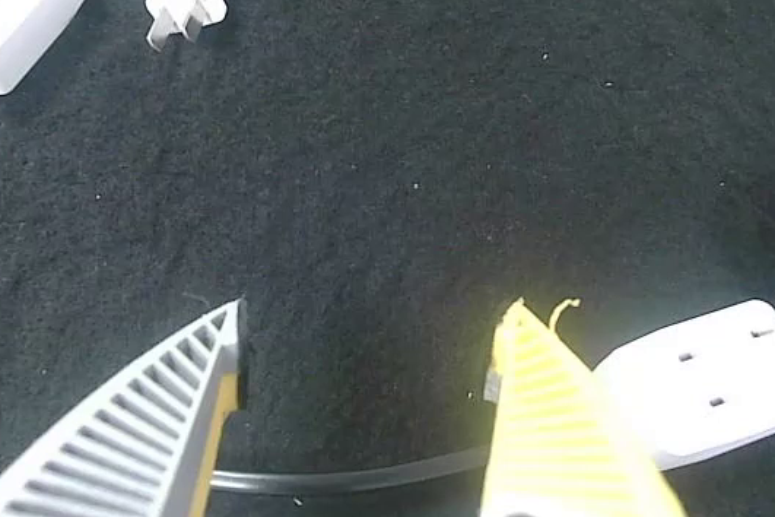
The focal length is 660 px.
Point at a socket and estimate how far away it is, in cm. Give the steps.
Location: (708, 377)
Opposite edges: (687, 320), (728, 450)
Size in the image = sqrt((728 - 687)**2 + (450 - 320)**2) = 136 px
Physical size ~ 3.2 cm
Depth = focal length * physical size / size in the image = 660 * 3.2 / 136 = 15.5 cm
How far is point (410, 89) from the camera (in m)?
0.215
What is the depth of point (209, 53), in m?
0.215
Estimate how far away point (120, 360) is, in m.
0.171
